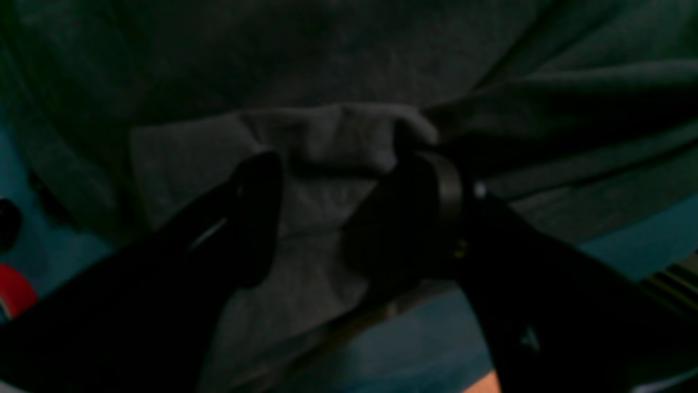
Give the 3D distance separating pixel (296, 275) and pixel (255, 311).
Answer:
That's roughly 1.0in.
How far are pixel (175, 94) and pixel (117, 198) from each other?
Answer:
I get 1.9in.
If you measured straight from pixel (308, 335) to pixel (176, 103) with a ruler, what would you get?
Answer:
It comes to 4.3in.
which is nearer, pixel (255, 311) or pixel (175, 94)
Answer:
Pixel (175, 94) is nearer.
